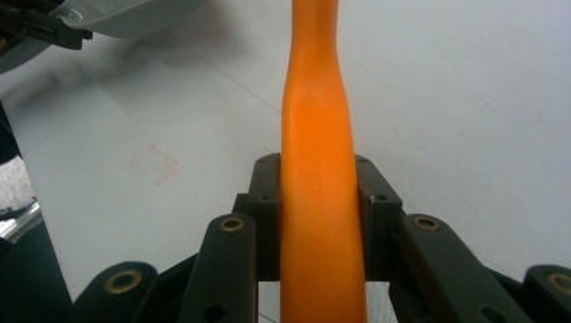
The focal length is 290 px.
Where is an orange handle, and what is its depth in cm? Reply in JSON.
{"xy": [322, 275], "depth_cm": 7.3}
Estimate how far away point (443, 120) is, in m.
0.195
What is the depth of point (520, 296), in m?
0.059
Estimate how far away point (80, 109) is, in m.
0.306
